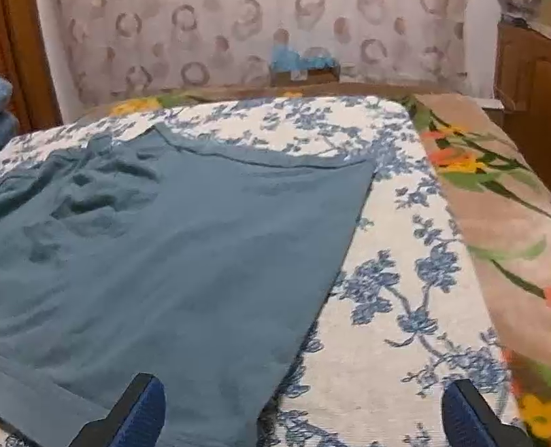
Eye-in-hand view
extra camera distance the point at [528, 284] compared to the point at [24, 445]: 16.1 in
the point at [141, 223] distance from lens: 10.4 in
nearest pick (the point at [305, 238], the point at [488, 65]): The point at [305, 238]
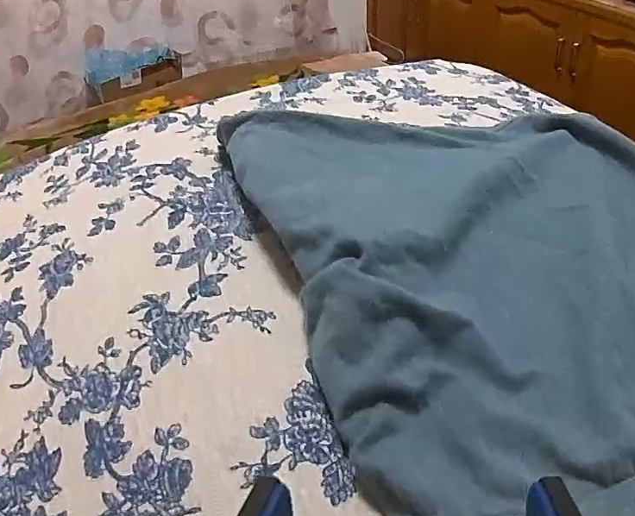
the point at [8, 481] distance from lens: 6.0 in
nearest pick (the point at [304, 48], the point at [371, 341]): The point at [371, 341]
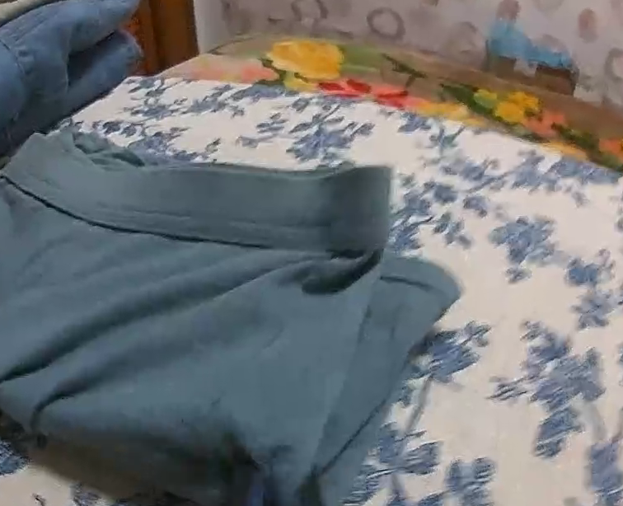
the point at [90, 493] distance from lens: 5.2 in
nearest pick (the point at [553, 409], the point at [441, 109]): The point at [553, 409]
